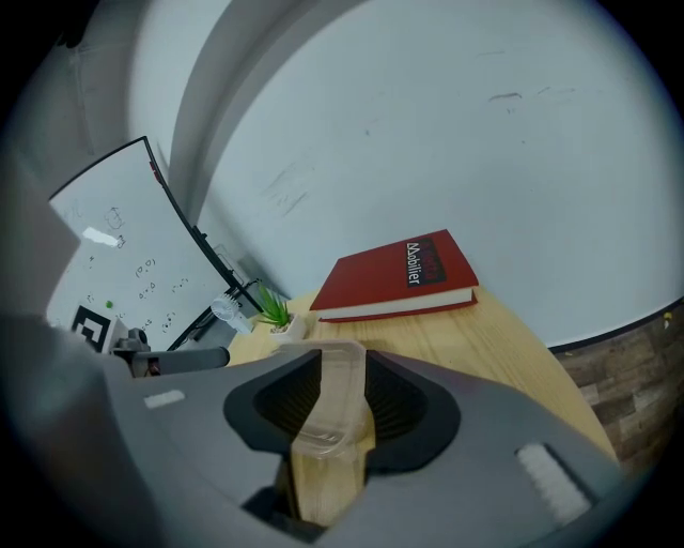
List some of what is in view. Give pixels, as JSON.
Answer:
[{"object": "whiteboard", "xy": [108, 247]}]

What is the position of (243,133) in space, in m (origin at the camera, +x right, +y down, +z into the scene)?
(-0.335, -0.454, 0.384)

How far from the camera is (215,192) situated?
2.026 feet

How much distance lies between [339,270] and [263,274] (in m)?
0.699

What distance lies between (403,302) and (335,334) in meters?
0.124

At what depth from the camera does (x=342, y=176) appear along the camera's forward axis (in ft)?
1.235

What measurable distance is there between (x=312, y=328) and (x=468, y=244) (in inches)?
15.87

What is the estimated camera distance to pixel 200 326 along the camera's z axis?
51.8 cm

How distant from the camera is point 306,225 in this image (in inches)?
20.56

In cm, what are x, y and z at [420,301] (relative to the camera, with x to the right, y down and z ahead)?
(9.4, 3.8, 18.5)

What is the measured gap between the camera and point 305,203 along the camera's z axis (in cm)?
47.4

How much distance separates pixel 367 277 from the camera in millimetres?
265

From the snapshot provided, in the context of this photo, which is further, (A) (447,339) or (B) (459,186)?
(B) (459,186)

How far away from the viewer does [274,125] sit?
0.344m

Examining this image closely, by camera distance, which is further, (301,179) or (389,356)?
(301,179)

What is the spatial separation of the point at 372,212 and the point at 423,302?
0.290m

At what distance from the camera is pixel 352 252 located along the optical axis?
0.509m

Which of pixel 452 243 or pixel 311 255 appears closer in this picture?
pixel 452 243
